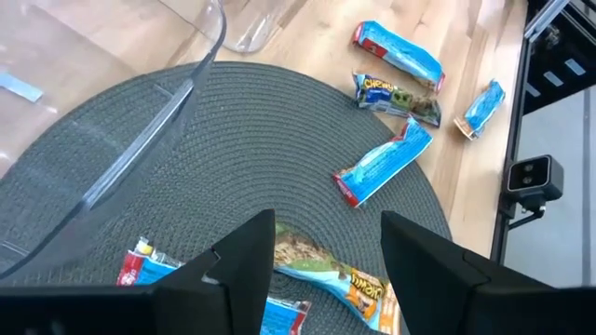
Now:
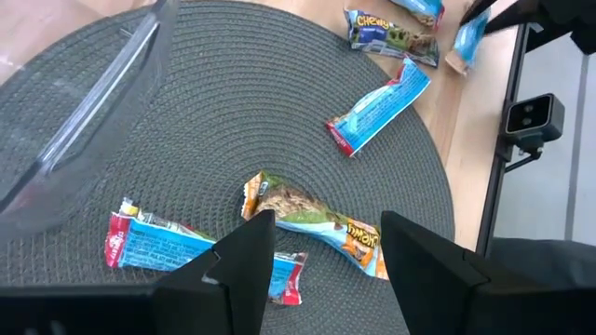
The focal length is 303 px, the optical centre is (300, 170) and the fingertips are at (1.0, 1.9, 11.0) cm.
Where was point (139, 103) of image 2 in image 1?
[162, 150]
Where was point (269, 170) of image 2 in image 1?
[277, 217]
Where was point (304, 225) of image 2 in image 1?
[309, 273]
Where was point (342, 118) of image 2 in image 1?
[348, 171]
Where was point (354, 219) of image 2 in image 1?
[358, 269]
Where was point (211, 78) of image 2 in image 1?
[230, 129]
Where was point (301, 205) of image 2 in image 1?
[307, 252]
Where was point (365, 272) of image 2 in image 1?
[368, 325]
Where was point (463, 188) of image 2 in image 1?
[467, 242]
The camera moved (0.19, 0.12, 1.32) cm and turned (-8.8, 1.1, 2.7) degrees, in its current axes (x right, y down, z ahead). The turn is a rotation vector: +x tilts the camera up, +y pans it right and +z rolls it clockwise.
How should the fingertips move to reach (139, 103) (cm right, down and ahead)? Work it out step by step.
In image 1: (162, 150)
Lens distortion: small, but there's too little parallax to triangulate reliably
Depth ≈ 20.5 cm
Right of the camera ≈ -11.1 cm
Down from the camera ≈ -4.5 cm
Offset = (right, down, depth) − fingertips = (-11.1, -4.5, 20.5) − (1.0, 1.9, 11.0) = (-12.1, -6.4, 9.5) cm
Is that point where the fingertips would close? no
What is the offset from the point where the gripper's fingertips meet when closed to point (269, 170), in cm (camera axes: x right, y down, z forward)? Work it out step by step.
In image 1: (277, 217)
Lens distortion: small
Without the rotation = (277, 217) rotated by (8.8, -1.1, -2.7) degrees = (273, 171)
Parallax in x = 273 − 269 = 4 px, too small to triangulate
Depth ≈ 23.2 cm
Right of the camera = (x − centre x) × depth ÷ focal length = (269 − 300) × 23.2 ÷ 303 = -2.4 cm
Down from the camera = (y − centre y) × depth ÷ focal length = (170 − 170) × 23.2 ÷ 303 = 0.0 cm
Offset = (right, down, depth) − fingertips = (-2.4, 0.0, 23.2) − (1.0, 1.9, 11.0) = (-3.4, -1.9, 12.2) cm
Is that point where the fingertips would close? no
